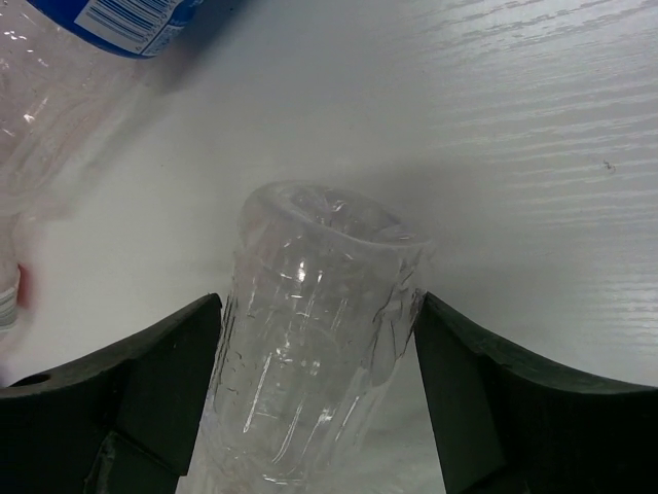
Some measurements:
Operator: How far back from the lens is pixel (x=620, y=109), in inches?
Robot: 4.8 in.
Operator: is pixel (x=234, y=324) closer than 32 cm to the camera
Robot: Yes.
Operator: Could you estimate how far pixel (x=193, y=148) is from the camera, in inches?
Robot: 6.6 in.
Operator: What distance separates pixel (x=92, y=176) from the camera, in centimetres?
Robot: 18.8 cm.
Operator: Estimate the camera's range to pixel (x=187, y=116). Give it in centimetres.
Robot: 16.5 cm.
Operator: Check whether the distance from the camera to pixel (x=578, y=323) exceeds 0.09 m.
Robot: Yes.
